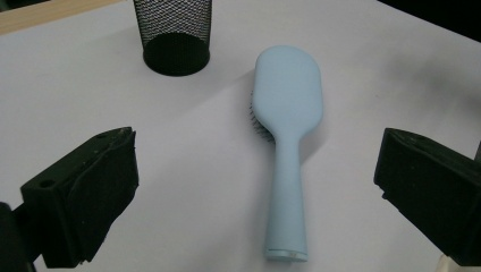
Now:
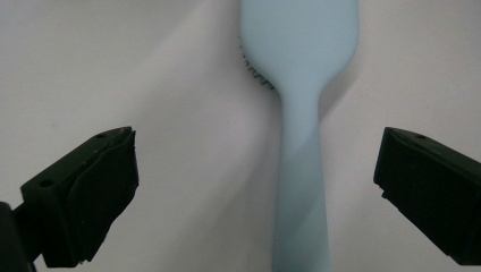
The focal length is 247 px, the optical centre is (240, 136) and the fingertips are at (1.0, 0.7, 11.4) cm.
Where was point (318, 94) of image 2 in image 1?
[299, 140]
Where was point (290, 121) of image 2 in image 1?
[280, 152]
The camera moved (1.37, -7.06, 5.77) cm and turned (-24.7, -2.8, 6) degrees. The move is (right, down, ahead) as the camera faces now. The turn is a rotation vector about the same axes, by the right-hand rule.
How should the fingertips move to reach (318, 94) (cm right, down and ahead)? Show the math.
Same point in image 1: (299, 140)
Lens distortion: small
Corrected for the turn = (299, 140) rotated by (24.7, 2.8, -6) degrees = (313, 19)
Shift in y = 19 - 94 = -75 px
Pixels from centre = 19 - 136 = -117 px
Depth = (focal length · move down - pixels from centre · move ahead) / shift = (247 · (-7.06) - (-117) · 5.77) / (-75) = (-1743.82 - (-675.09)) / (-75) = -1068.73 / (-75) = 14.2 cm
Right of the camera = (x - centre x) · depth / focal length = (318 - 240) · 14.2 / 247 = 4.5 cm
Down from the camera = (y - centre y) · depth / focal length = (94 - 136) · 14.2 / 247 = -2.4 cm
Offset = (right, down, depth) - fingertips = (4.5, -2.4, 14.2) - (1.0, 0.7, 11.4) = (3.5, -3.1, 2.8) cm
Between the fingers? no
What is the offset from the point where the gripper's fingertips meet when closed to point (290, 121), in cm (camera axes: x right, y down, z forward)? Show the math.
Same point in image 1: (280, 152)
Lens distortion: small
Corrected for the turn = (280, 152) rotated by (24.7, 2.8, -6) degrees = (292, 35)
Shift in y = 35 - 121 = -86 px
Pixels from centre = 35 - 136 = -101 px
Depth = (focal length · move down - pixels from centre · move ahead) / shift = (247 · (-7.06) - (-101) · 5.77) / (-86) = (-1743.82 - (-582.77)) / (-86) = -1161.05 / (-86) = 13.5 cm
Right of the camera = (x - centre x) · depth / focal length = (290 - 240) · 13.5 / 247 = 2.7 cm
Down from the camera = (y - centre y) · depth / focal length = (121 - 136) · 13.5 / 247 = -0.8 cm
Offset = (right, down, depth) - fingertips = (2.7, -0.8, 13.5) - (1.0, 0.7, 11.4) = (1.7, -1.5, 2.1) cm
Between the fingers? no
